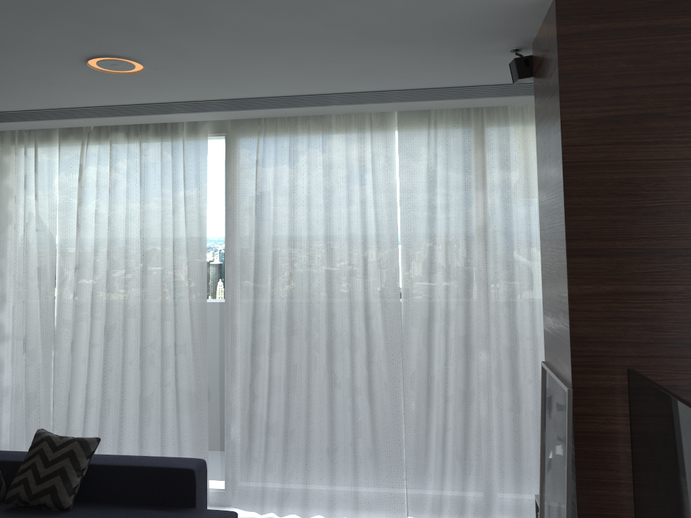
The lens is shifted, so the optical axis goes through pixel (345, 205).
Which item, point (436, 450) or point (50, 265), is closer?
point (436, 450)

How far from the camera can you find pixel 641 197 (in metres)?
1.99

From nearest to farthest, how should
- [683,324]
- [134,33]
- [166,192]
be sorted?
[683,324] → [134,33] → [166,192]

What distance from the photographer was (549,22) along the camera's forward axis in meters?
2.19

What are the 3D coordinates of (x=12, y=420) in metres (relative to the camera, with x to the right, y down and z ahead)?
(-2.30, 1.48, 4.11)

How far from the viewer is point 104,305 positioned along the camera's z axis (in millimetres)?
4131

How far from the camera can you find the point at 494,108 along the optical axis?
3.77m

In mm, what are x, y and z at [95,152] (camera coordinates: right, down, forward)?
(-1771, -376, 4222)

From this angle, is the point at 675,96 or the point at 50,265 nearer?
the point at 675,96

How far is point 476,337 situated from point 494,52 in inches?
71.4

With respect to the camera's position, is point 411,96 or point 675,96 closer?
point 675,96

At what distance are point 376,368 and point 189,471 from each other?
123cm

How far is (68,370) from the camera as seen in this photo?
4130 millimetres

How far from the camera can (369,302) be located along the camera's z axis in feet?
12.3

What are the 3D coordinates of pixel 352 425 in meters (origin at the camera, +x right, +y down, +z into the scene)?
(0.04, 1.37, 3.72)

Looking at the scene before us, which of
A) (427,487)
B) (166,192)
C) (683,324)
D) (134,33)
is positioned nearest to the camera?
(683,324)

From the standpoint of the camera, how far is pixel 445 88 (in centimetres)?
324

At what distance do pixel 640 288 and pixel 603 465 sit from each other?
0.59m

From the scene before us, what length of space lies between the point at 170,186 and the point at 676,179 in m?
3.14

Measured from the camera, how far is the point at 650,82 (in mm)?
2011

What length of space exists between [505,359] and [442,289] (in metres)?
0.56

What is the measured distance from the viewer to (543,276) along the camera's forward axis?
2.45 m

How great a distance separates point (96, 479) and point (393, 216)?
89.9 inches
